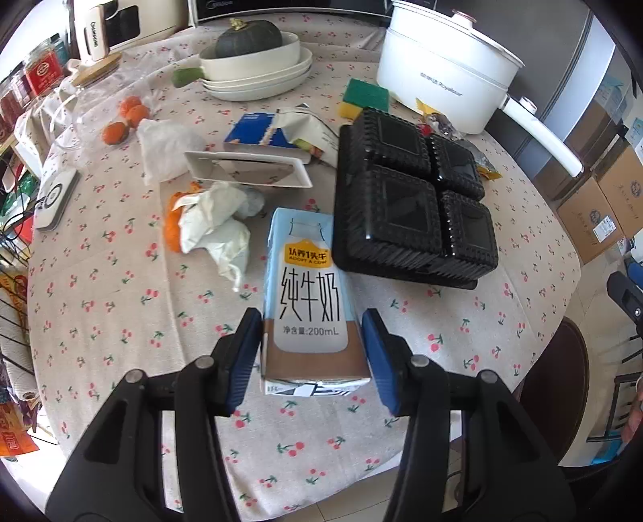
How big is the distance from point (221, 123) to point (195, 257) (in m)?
0.189

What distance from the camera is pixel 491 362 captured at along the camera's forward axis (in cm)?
15.0

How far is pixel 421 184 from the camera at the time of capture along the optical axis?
0.131 m

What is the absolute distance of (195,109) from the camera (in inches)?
11.00

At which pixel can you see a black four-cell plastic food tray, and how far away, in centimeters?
(414,201), 12.6 centimeters

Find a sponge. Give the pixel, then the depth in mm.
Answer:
(366,98), 267 mm

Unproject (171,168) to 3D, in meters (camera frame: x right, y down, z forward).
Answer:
(-0.135, -0.082, 0.203)

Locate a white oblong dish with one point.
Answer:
[247, 169]

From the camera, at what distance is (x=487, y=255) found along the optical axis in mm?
126

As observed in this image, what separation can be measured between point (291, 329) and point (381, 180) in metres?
0.089

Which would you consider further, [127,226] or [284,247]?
[127,226]

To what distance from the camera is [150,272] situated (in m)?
0.179

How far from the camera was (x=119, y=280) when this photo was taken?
17.1cm

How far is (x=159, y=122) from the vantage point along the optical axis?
17.7 cm

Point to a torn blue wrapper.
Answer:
(277, 135)

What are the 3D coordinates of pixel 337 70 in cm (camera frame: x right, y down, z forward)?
(4.8, -33.7, 36.4)

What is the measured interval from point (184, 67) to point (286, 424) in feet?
1.663

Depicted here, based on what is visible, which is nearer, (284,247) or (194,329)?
(284,247)

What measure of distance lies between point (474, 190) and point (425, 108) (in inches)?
4.70

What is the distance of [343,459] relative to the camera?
124 mm

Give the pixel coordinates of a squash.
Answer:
[249, 40]

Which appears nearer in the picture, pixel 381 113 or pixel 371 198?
pixel 371 198
